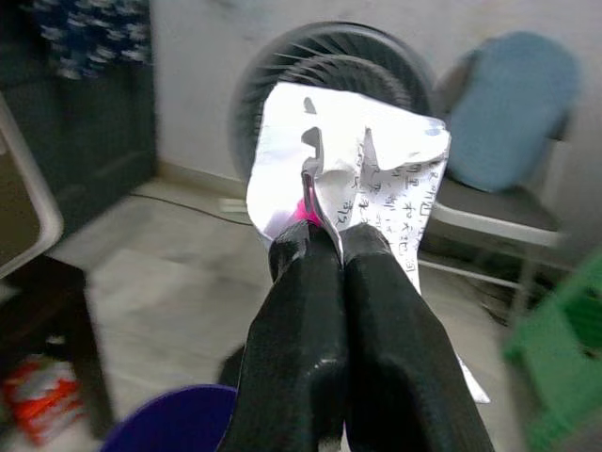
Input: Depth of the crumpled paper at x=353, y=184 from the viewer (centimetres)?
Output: 10.5 cm
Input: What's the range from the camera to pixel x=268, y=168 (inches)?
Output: 4.3 in
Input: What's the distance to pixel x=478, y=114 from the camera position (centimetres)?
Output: 101.5 cm
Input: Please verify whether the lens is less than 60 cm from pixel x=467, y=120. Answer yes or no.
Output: no
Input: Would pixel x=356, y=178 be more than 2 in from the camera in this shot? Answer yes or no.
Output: yes
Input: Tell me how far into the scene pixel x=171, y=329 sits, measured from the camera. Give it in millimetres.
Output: 956 mm
